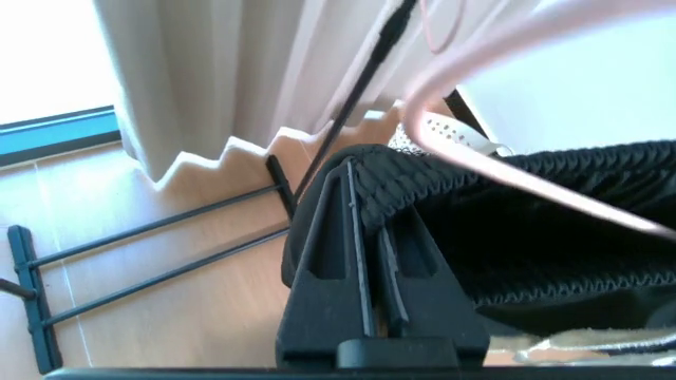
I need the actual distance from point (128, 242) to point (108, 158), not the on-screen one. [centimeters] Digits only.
30.0

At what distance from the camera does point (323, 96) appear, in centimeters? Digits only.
104.1

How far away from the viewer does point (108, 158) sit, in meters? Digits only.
1.130

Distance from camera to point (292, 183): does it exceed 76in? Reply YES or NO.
NO

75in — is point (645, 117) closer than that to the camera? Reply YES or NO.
YES

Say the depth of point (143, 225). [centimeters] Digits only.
107.7

